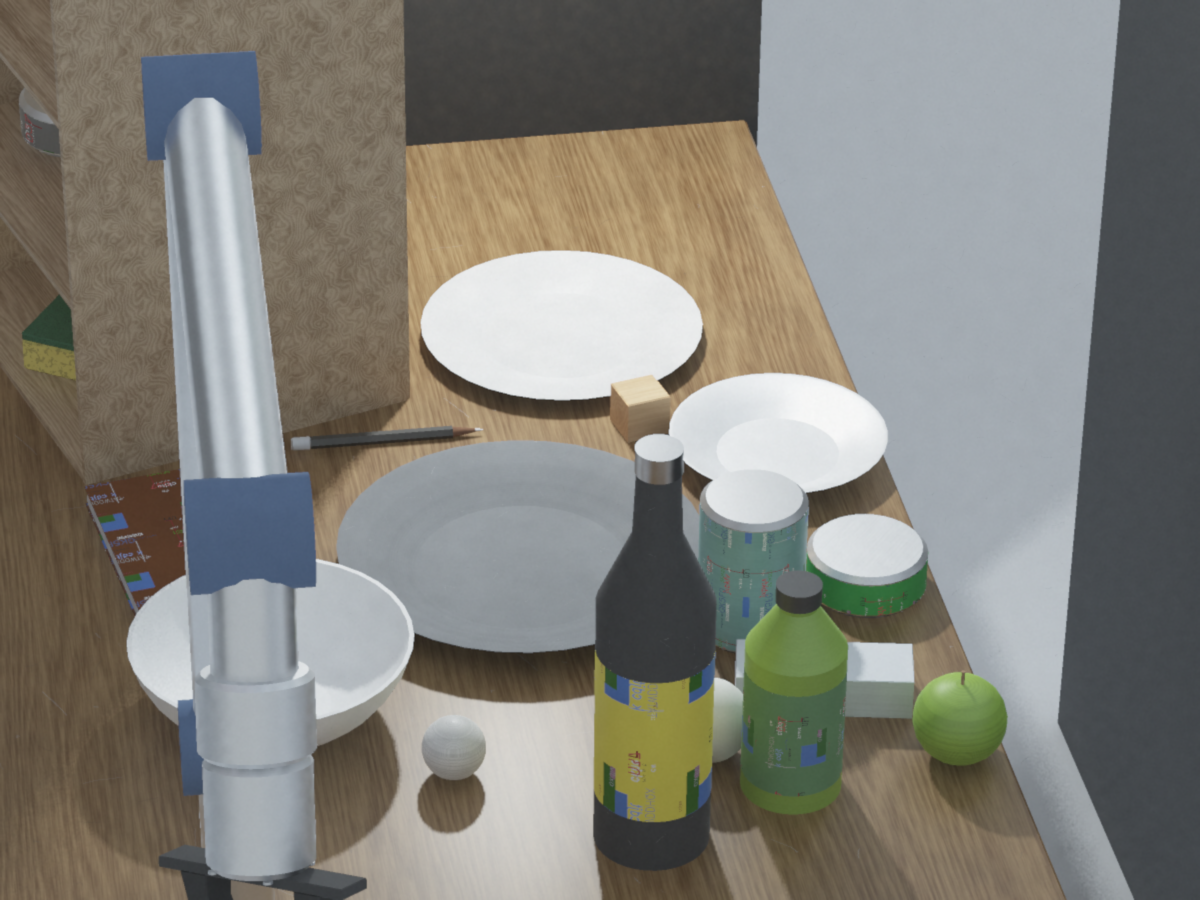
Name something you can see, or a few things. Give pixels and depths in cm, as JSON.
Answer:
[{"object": "plate", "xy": [780, 429], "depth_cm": 316.8}, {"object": "cube", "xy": [639, 408], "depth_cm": 314.3}]

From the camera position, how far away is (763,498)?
290.3 centimetres

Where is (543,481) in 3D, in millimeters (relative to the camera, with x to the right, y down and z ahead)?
(-41, 23, 3094)

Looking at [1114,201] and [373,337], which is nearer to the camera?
[373,337]

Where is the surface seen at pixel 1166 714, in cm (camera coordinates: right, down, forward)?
(48.3, 22.5, 363.8)

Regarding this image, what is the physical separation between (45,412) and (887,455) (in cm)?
140.2

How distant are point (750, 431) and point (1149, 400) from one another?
56.5cm

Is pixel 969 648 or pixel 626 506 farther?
pixel 969 648

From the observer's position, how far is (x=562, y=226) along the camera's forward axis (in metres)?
3.418

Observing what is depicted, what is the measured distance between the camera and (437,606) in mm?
2975

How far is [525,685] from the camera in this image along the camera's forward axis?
290.7 cm

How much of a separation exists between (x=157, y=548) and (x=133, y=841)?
1.014 feet

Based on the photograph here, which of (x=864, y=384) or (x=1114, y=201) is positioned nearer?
(x=1114, y=201)

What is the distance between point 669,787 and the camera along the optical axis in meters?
2.707

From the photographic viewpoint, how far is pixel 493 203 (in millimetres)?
3448

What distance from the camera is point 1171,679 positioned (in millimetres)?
3613

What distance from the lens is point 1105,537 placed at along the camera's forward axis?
12.412ft

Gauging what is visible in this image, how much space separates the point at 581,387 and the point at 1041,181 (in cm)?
175.6
